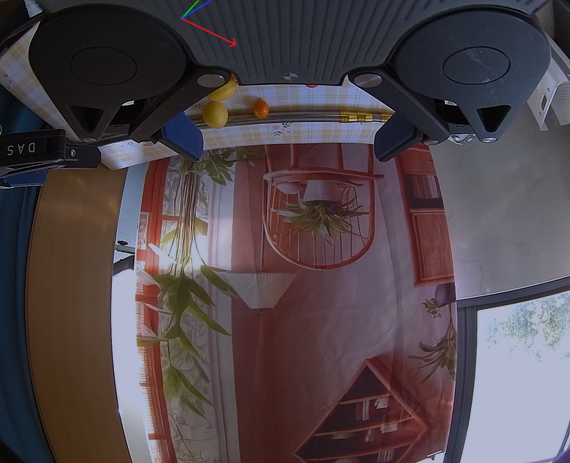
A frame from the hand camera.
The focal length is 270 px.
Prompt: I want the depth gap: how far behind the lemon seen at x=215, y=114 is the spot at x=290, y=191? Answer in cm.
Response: 46.9cm

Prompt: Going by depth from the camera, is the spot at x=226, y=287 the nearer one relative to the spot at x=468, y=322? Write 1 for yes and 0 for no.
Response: 1

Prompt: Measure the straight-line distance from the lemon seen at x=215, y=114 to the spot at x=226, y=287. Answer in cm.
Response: 57.9cm

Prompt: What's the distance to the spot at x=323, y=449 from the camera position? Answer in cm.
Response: 70.1cm

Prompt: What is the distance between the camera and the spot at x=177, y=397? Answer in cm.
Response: 75.1cm

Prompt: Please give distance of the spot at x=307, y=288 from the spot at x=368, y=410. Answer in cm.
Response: 52.0cm

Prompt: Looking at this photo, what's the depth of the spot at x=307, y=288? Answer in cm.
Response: 87.9cm

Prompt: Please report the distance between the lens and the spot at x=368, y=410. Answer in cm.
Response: 75.1cm

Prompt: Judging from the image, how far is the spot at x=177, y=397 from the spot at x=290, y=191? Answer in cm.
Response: 88.8cm

